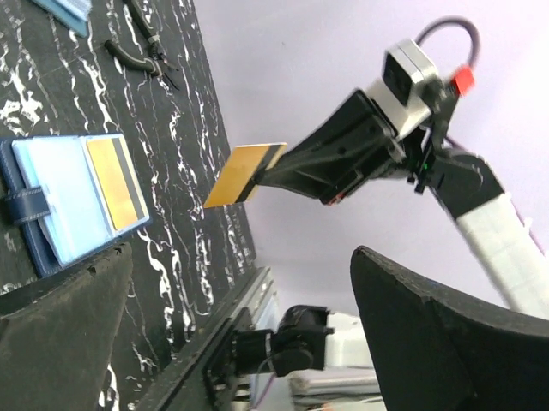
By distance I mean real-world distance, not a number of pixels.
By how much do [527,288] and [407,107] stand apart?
0.880 feet

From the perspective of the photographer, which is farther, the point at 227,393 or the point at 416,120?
the point at 227,393

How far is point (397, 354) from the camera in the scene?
0.108m

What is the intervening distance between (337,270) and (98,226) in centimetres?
58.0

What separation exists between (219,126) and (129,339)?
478mm

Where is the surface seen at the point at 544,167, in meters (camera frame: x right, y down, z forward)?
(0.473, -0.067, 0.685)

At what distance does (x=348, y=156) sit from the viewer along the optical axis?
1.155 ft

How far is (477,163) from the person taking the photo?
0.410 meters

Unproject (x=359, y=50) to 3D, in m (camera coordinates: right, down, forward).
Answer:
(0.160, -0.295, 0.718)

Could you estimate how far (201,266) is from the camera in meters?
0.519

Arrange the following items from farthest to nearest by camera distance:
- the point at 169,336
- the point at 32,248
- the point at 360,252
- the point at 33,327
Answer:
the point at 169,336 → the point at 32,248 → the point at 360,252 → the point at 33,327

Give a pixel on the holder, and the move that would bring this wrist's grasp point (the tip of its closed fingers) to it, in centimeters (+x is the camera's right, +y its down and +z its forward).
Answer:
(51, 205), offset (-14.9, -1.9, 11.0)

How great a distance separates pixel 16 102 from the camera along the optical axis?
265 millimetres

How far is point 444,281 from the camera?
2.503 feet

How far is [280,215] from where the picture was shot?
795 millimetres

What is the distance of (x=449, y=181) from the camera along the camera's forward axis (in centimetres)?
41.3

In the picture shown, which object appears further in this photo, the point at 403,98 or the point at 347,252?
the point at 347,252

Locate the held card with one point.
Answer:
(243, 175)

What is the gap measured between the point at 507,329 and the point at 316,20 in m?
0.758
